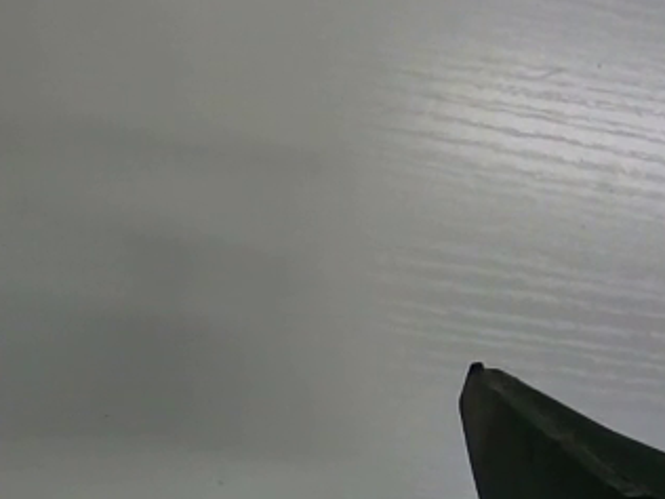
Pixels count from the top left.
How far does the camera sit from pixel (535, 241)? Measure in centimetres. I'd say 23.9 centimetres.
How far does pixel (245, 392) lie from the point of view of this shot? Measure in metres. 0.241 metres.
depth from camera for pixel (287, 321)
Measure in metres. That's 0.238 metres.
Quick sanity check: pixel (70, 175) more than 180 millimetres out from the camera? Yes.
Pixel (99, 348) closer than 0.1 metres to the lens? No.
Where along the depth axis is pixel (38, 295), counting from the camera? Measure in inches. I'd say 9.1 inches.
